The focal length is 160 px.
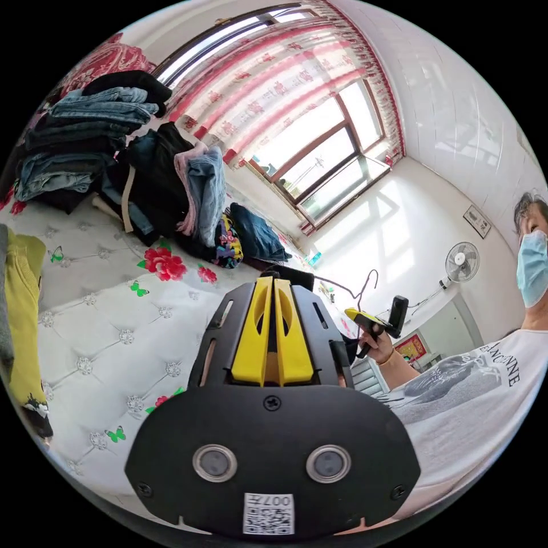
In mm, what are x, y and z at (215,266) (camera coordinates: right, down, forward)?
(-255, -49, 651)

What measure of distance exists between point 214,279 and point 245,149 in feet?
5.041

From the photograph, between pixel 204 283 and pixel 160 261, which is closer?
pixel 160 261

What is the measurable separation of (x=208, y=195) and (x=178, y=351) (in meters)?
0.416

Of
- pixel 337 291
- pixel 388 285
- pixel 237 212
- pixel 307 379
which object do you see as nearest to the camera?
pixel 307 379

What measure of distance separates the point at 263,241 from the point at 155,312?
1.892 ft

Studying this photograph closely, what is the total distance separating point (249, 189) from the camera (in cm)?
178.7

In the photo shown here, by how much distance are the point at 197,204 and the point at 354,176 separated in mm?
2773

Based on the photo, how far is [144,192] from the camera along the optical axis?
1.054ft

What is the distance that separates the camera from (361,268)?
202.4cm

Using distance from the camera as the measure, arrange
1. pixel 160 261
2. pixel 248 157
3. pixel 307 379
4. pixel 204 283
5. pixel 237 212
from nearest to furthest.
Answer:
pixel 307 379 → pixel 160 261 → pixel 204 283 → pixel 237 212 → pixel 248 157

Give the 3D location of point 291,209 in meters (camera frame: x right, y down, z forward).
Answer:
(0.244, -1.014, 2.269)

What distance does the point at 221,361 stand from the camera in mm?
64

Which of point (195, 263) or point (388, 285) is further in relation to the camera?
point (388, 285)

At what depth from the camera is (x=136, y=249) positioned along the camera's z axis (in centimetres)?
37.6

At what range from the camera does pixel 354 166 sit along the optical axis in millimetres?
2100

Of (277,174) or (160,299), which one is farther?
(277,174)

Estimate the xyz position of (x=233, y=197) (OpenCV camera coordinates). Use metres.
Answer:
(-0.451, -0.848, 1.551)

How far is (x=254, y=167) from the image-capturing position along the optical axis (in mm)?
1753

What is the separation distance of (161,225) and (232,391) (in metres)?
0.544

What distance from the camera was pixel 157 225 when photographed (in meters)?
0.406

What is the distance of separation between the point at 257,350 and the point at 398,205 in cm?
275.2

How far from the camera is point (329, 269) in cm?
232.1
